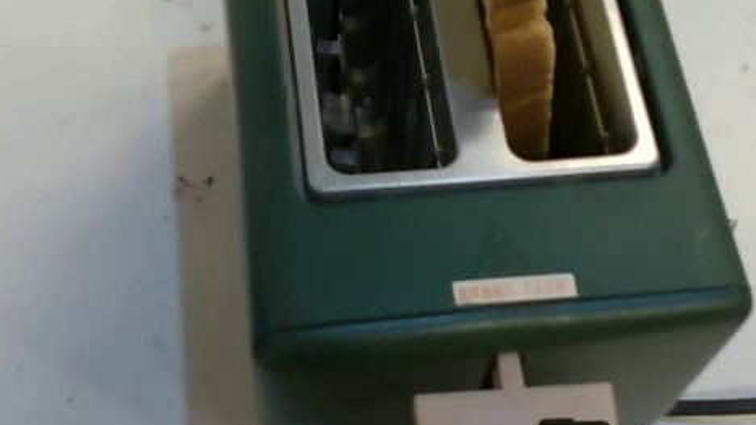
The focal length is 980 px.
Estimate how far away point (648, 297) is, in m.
0.246
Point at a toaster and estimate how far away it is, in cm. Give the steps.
Position in the image: (417, 250)
Endpoints: (245, 212), (713, 177)
Span in the image = √((713 − 245)² + (212 − 177)²) = 469 px
Real span ≈ 12.4 cm
Depth = focal length × real span / span in the image = 980 × 12.4 / 469 = 25.9 cm
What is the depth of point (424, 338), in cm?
24.1
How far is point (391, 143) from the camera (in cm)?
34.6
